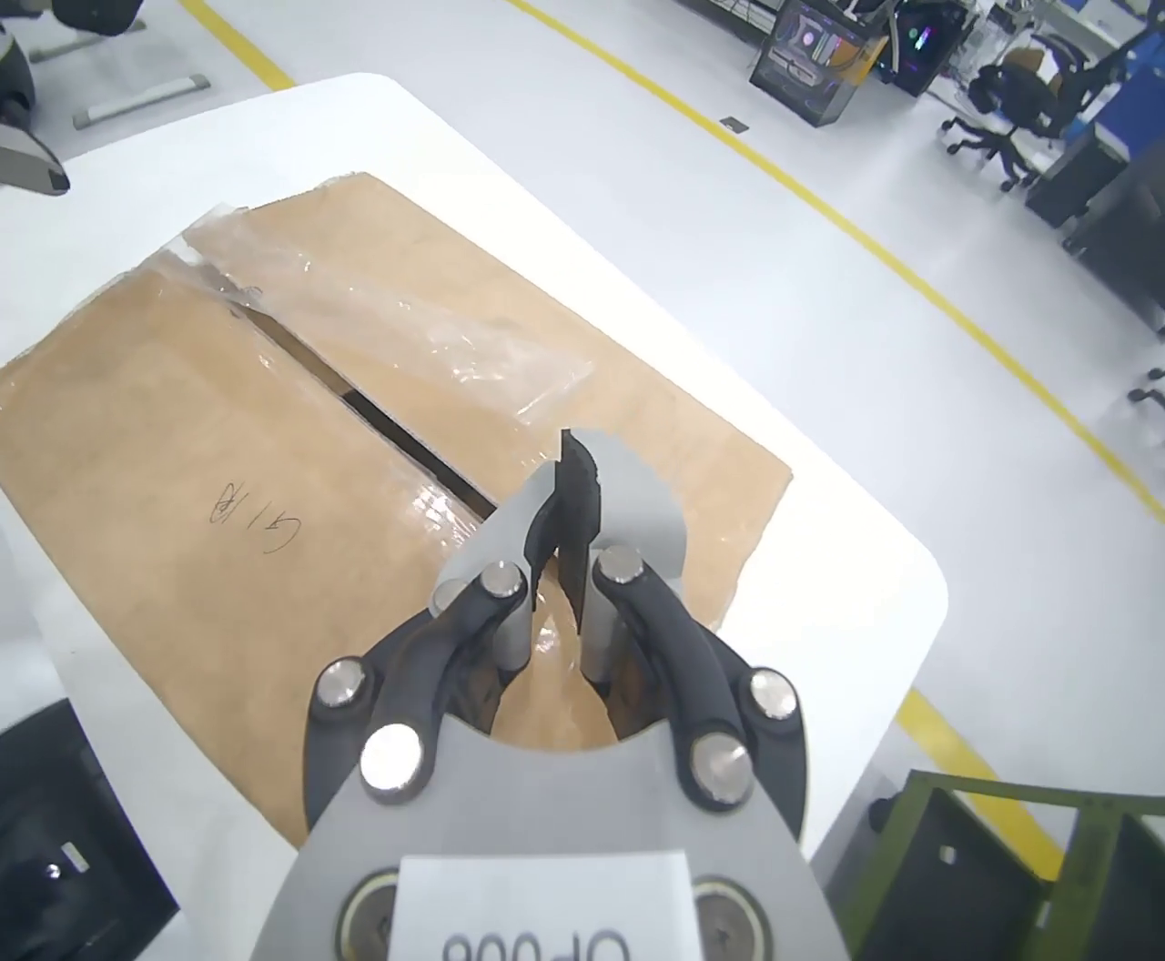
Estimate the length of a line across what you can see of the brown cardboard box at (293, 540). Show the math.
Real size ≈ 23.7 cm
Edge pixels: (131, 663), (584, 322)
Size in pixels = √((584 − 131)² + (663 − 322)²) = 567 px
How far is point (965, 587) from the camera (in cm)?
112.8
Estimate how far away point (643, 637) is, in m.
0.075
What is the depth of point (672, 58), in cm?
211.1
